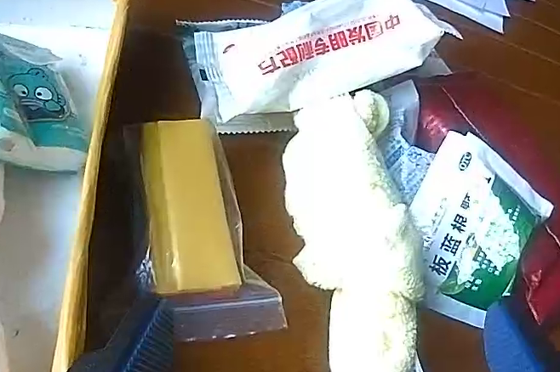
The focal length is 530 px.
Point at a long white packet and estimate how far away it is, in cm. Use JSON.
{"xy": [330, 51], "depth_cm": 25.4}
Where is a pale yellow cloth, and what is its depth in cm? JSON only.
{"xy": [362, 246], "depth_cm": 19.8}
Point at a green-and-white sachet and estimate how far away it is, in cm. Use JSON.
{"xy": [473, 229], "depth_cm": 23.6}
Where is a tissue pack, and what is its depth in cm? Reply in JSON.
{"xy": [24, 102], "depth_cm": 19.4}
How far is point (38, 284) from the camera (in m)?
0.18
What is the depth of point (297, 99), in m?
0.24
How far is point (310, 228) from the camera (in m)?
0.21
